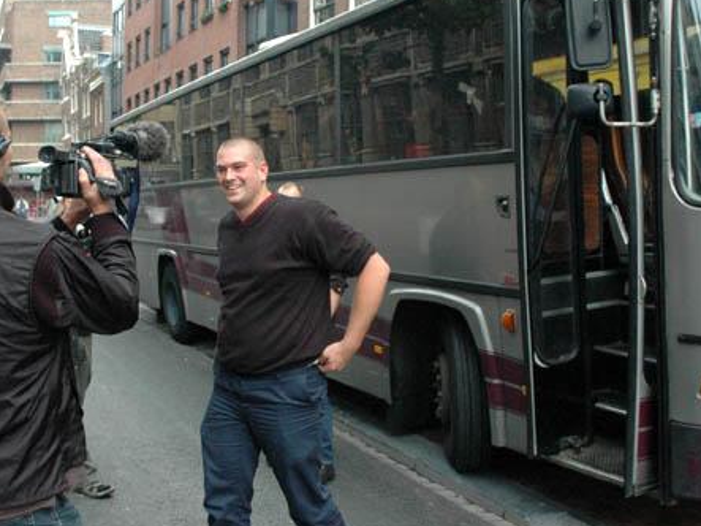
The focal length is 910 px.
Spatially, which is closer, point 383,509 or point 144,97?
point 383,509

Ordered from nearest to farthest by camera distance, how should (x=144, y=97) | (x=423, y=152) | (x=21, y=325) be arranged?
(x=21, y=325) < (x=423, y=152) < (x=144, y=97)

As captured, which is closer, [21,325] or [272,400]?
[21,325]

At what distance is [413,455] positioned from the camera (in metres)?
6.16

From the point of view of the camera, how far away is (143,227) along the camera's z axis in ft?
41.4

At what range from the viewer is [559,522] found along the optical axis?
16.1 ft

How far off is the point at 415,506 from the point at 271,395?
7.00 ft

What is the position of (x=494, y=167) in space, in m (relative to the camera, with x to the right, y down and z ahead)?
(0.81, -0.54, 5.10)

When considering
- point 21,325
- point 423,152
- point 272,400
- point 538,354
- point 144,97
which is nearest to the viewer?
point 21,325

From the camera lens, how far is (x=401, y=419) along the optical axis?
249 inches

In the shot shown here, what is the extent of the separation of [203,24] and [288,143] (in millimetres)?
32748

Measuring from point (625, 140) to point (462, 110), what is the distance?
1.52m

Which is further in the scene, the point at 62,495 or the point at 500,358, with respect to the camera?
the point at 500,358

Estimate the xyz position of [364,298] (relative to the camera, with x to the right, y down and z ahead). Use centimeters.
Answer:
(5, 14, 350)

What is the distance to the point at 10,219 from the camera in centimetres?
208

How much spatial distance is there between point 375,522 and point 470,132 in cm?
228

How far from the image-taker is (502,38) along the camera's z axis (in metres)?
5.04

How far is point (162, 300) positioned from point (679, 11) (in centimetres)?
917

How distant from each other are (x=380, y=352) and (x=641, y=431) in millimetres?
2553

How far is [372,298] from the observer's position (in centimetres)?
350

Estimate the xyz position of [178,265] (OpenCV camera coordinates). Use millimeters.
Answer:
(-2121, 28, 11124)

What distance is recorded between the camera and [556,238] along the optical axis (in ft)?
15.8

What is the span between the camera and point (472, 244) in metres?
5.31
